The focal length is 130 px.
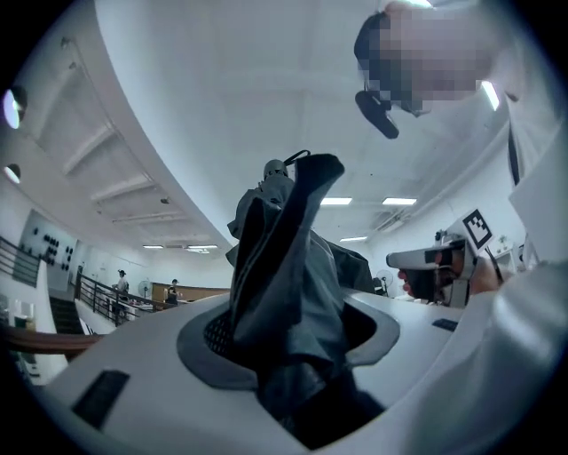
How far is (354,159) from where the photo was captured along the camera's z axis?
2.709 meters

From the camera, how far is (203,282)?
5203 millimetres

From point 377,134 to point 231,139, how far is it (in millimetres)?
2923

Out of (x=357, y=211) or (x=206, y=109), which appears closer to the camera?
(x=206, y=109)

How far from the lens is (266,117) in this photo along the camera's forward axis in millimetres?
1891

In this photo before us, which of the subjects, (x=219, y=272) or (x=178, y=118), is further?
(x=219, y=272)

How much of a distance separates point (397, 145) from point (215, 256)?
7615 millimetres

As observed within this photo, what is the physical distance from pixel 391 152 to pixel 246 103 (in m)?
3.249

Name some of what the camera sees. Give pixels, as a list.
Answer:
- umbrella (285, 267)

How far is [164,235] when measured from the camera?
4.502 m

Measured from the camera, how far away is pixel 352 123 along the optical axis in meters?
2.000

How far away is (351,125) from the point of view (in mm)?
2037

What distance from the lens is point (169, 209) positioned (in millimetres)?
3314

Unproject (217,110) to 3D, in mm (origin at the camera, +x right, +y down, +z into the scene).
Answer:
(-1048, -1770, 1563)

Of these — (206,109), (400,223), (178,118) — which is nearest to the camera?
(178,118)

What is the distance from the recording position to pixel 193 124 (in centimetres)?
108.2

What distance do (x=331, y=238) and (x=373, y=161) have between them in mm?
3982

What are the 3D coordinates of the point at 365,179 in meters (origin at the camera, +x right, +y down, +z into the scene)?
(2.180, -1.236, 3.262)
